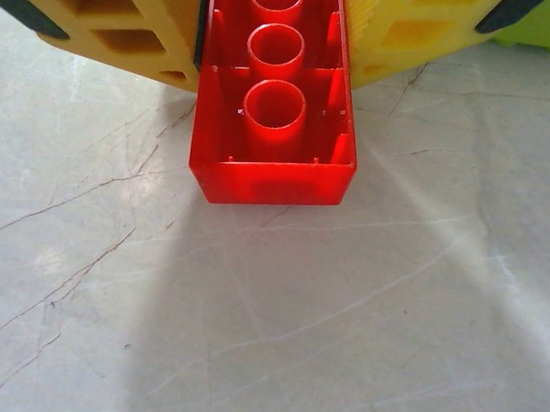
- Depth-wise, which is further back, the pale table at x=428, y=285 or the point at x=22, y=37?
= point at x=22, y=37
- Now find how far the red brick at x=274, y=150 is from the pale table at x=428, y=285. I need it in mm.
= 49
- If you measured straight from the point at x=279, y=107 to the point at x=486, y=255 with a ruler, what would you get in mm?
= 62
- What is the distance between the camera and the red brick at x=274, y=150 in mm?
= 73
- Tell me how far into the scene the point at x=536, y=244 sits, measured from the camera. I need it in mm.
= 86
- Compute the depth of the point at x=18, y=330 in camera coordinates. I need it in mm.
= 80
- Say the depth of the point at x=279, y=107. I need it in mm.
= 75
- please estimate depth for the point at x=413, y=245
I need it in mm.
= 86
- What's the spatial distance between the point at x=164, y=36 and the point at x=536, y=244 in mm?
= 97
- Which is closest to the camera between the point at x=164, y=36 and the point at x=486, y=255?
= point at x=164, y=36
